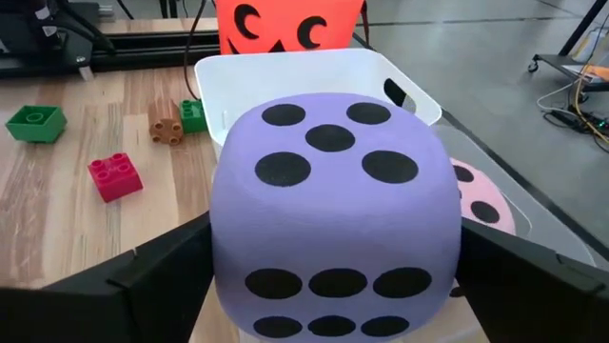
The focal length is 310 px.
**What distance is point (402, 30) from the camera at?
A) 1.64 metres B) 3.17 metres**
B

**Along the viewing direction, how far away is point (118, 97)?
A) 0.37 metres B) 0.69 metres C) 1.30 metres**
A

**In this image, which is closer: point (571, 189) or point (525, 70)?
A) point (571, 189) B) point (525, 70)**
A

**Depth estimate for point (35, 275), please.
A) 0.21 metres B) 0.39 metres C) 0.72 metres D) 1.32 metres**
A

